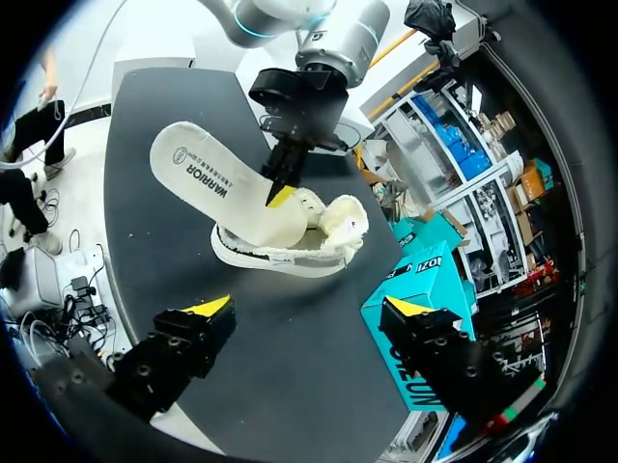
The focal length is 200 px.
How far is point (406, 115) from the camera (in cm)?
184.6
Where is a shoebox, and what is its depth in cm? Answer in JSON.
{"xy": [423, 280], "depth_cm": 34.1}
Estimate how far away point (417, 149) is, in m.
1.816
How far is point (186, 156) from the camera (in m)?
0.151
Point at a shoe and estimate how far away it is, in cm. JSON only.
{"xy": [344, 226], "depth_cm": 30.5}
